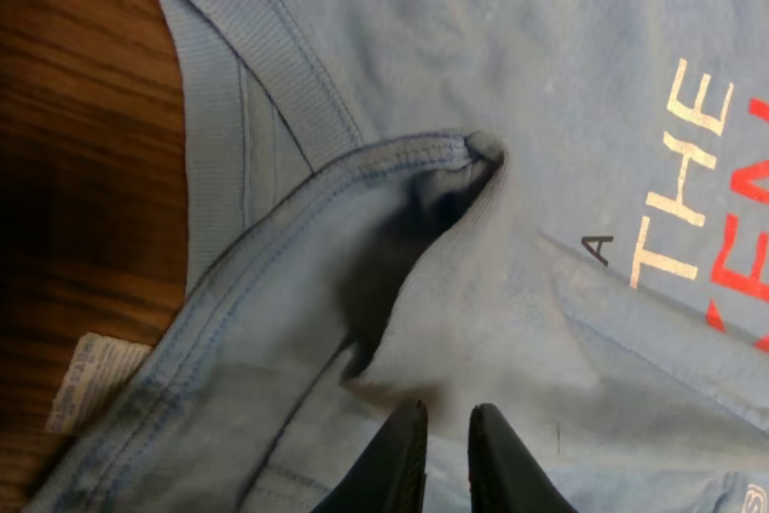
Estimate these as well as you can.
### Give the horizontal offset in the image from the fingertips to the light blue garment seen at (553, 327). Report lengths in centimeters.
3.7 centimeters right.

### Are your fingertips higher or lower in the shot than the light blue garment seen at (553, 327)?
Lower.

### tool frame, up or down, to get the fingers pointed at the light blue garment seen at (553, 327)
Down.

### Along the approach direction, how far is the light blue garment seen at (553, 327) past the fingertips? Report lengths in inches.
2.7 inches.

